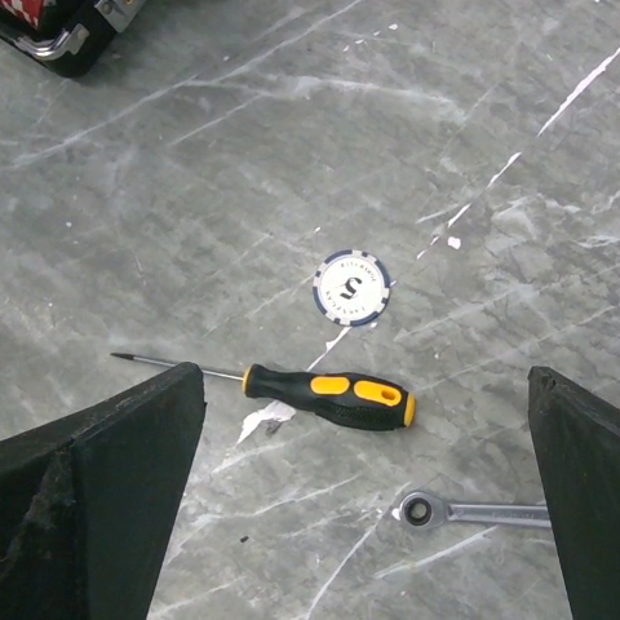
Question: Give me the fingertip distance to the yellow-and-black screwdriver located at (364, 403).
Answer: Distance from the claw tips to the yellow-and-black screwdriver located at (364, 403) is estimated at 0.118 m.

Question: how far sideways is the wrench from the tool tip
Answer: The lateral shift required before the jaws line up with the wrench is 0.026 m right.

Question: Project the fingertip-to-wrench vector onto the approach axis: how long is it?
Answer: The gripper's remaining advance to be level with the wrench is 0.021 m.

